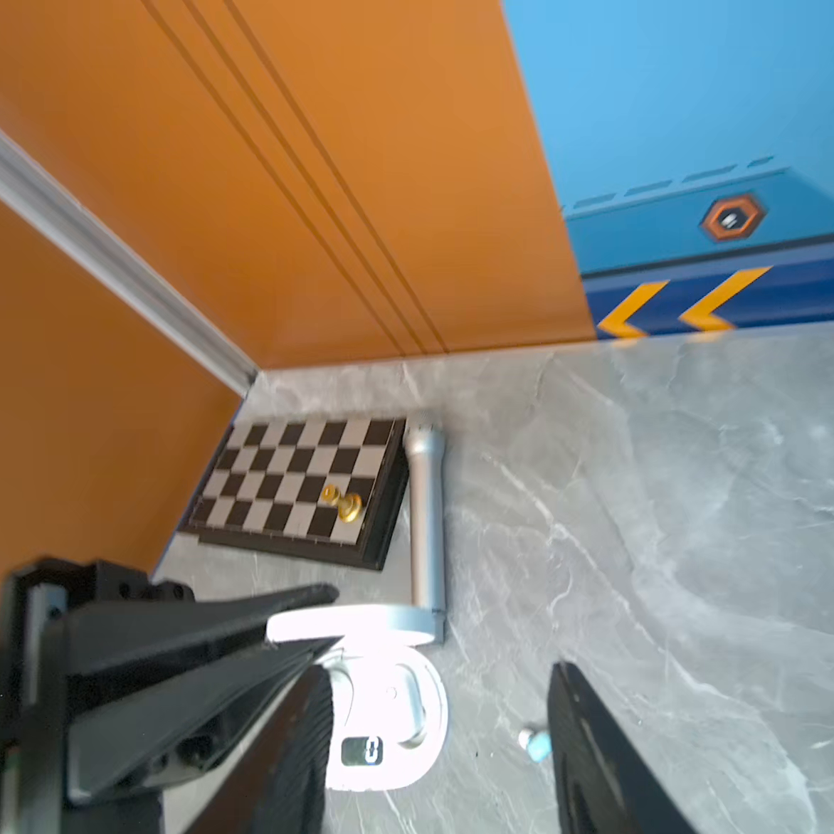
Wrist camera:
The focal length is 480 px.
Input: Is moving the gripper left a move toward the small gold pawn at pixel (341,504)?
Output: yes
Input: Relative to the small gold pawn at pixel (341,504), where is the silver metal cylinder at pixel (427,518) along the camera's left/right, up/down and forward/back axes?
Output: 8.9 cm to the right, then 1.0 cm down, then 1.8 cm back
